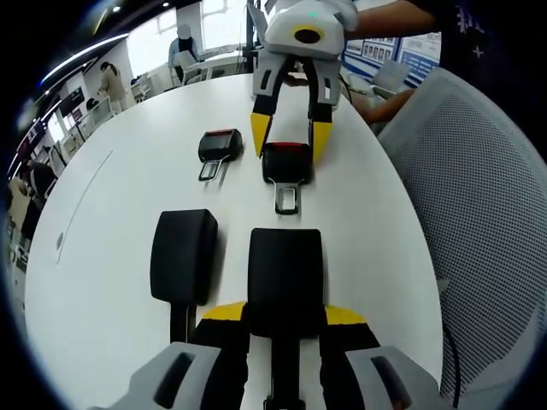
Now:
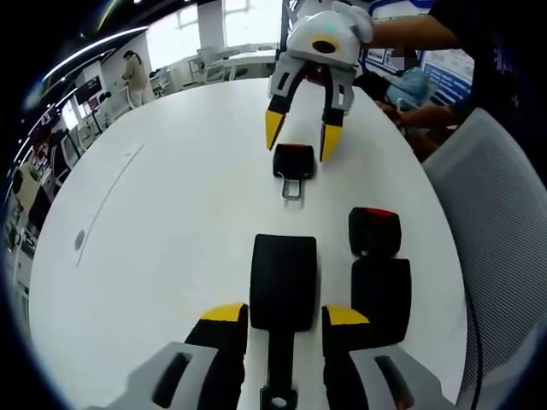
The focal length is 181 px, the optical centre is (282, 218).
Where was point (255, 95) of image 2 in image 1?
[214, 91]
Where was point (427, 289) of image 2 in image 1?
[378, 266]
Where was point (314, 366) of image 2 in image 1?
hidden
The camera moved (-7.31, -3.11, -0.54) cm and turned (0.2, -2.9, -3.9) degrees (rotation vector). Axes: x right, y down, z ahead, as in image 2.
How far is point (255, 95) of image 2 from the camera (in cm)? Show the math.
Same point in image 1: (214, 91)
Lens distortion: too large to triangulate
Estimated depth ≈ 40.1 cm
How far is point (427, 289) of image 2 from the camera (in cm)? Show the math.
Same point in image 1: (378, 266)
Lens distortion: too large to triangulate
Estimated depth ≈ 14.1 cm
